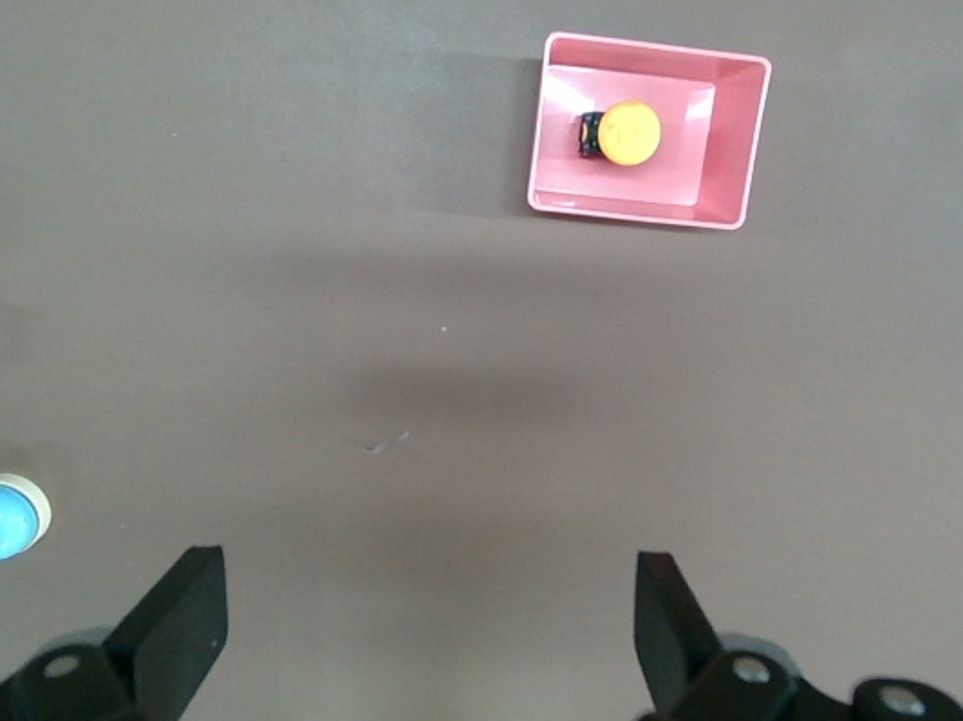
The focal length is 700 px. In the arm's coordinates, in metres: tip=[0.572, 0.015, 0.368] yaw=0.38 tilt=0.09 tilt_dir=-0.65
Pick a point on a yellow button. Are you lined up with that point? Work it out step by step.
Yellow button: pixel (629, 127)
Where the gripper would land: (441, 300)
Error right in the image ~ 0.119 m
Error up in the image ~ 0.120 m
Image right, in the arm's axes = (cos(yaw), sin(yaw)) = (cos(0.38), sin(0.38)) = (0.929, 0.371)
Image up, in the arm's axes = (-sin(yaw), cos(yaw)) = (-0.371, 0.929)
Move = error right * image right + error up * image up = 0.119 * (0.929, 0.371) + 0.120 * (-0.371, 0.929) = (0.066, 0.156) m
Goal = tip + move = (0.572, 0.015) + (0.066, 0.156) = (0.638, 0.171) m
Length of the move = sqrt(0.066**2 + 0.156**2) = 0.169 m
Lined up (within 0.02 m)? 0.169 >= 0.02, so no
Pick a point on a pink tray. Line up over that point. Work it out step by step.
Pink tray: pixel (705, 94)
Where the gripper would land: (441, 300)
Error right in the image ~ 0.195 m
Error up in the image ~ 0.148 m
Image right, in the arm's axes = (cos(yaw), sin(yaw)) = (cos(0.38), sin(0.38)) = (0.929, 0.371)
Image up, in the arm's axes = (-sin(yaw), cos(yaw)) = (-0.371, 0.929)
Move = error right * image right + error up * image up = 0.195 * (0.929, 0.371) + 0.148 * (-0.371, 0.929) = (0.126, 0.210) m
Goal = tip + move = (0.572, 0.015) + (0.126, 0.210) = (0.698, 0.225) m
Length of the move = sqrt(0.126**2 + 0.210**2) = 0.245 m
Lined up already (within 0.02 m)? 0.245 >= 0.02, so no
